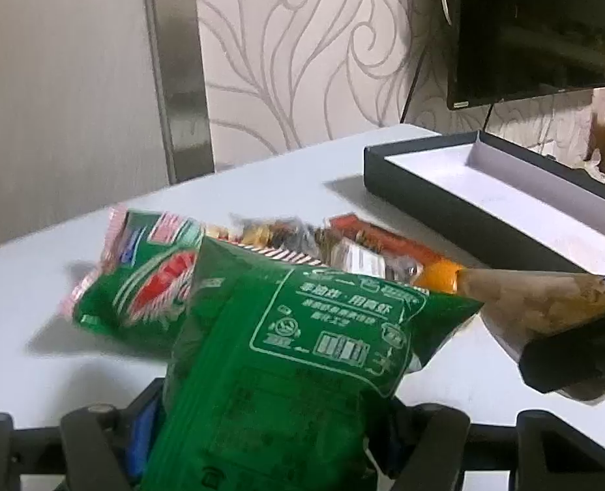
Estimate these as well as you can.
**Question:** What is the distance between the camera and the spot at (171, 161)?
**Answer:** ~56.1 centimetres

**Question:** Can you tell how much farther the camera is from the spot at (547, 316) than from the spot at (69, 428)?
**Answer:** ~5.9 centimetres

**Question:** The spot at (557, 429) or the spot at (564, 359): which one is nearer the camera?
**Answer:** The spot at (557, 429)

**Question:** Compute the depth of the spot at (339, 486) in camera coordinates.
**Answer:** ~9.3 centimetres

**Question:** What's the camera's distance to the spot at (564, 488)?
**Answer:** ~6.2 centimetres

